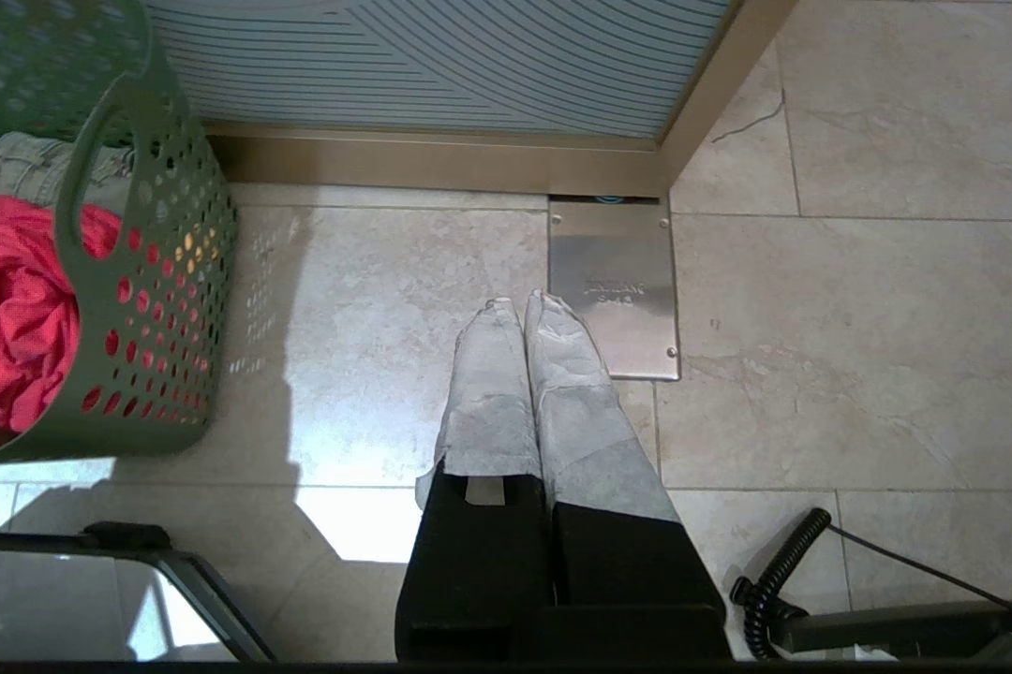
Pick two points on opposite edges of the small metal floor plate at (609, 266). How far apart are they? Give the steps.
Real size ≈ 22.3 cm
Edge pixels: (605, 197), (617, 378)
Apparent size = √((617 − 605)² + (378 − 197)²) = 181 px
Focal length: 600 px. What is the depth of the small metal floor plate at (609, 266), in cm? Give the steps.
Depth = focal length × real size / apparent size = 600 × 22.3 / 181 = 73.9 cm
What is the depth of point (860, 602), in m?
0.634
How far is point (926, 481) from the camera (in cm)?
66.4
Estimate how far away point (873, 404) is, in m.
0.685
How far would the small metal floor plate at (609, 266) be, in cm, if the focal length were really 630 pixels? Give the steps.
Depth = focal length × real size / apparent size = 630 × 22.3 / 181 = 77.6 cm
